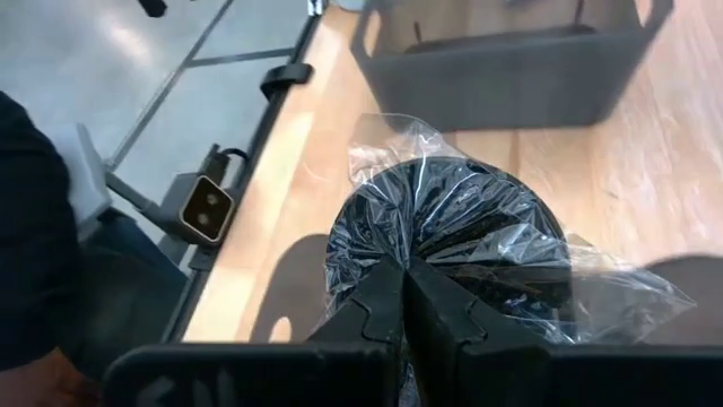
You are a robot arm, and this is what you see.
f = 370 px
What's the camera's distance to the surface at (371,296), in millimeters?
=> In camera coordinates, the surface at (371,296) has a depth of 76 millimeters.
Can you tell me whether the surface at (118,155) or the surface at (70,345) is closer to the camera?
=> In the comparison between the surface at (118,155) and the surface at (70,345), the closer to the camera is the surface at (70,345).
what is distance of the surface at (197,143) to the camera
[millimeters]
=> The image puts the surface at (197,143) at a depth of 2068 millimeters.
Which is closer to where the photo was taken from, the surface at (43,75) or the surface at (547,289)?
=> Weighing the surface at (43,75) against the surface at (547,289) for camera distance, the nearer is the surface at (547,289).
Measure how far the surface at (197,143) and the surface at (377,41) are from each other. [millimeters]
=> Taking depth into account, the surface at (197,143) and the surface at (377,41) are 2011 millimeters apart.
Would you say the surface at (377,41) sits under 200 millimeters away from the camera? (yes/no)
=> No.
